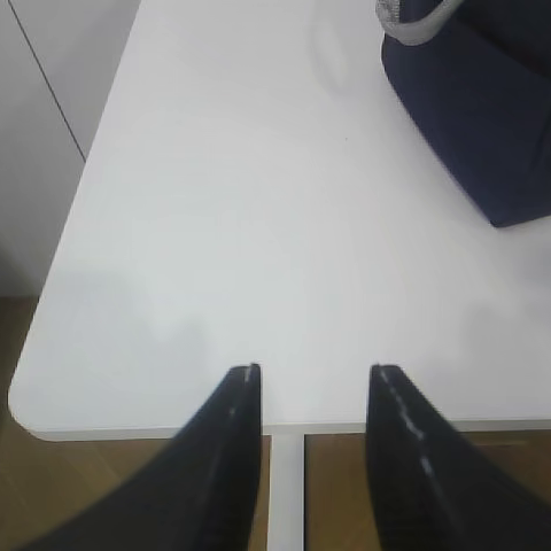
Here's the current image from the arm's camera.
How far apart sideways are the gripper tips and the bag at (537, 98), and in what direction? Round it. Write numbers in words.
right five inches
To get the bag straight ahead of the gripper, up or down in its camera view?
up
Given the wrist camera frame, should the end effector be moved up or down to point directly at the grey strap handle at (414, 33)?
up
